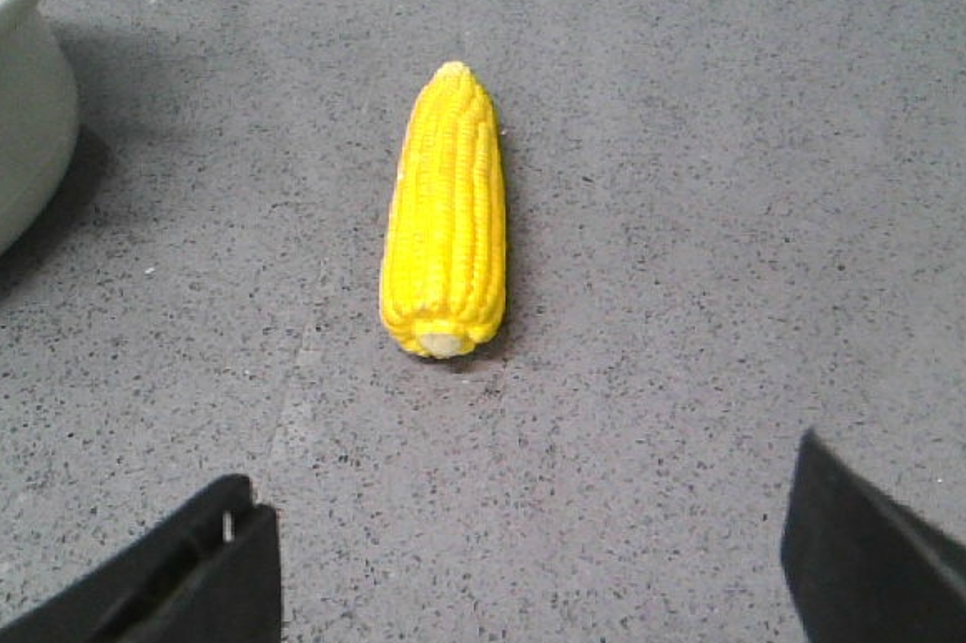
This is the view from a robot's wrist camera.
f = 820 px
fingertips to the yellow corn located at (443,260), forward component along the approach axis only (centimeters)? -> 20.8 centimeters
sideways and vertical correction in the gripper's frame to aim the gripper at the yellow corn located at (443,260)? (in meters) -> Left 0.031 meters and down 0.026 meters
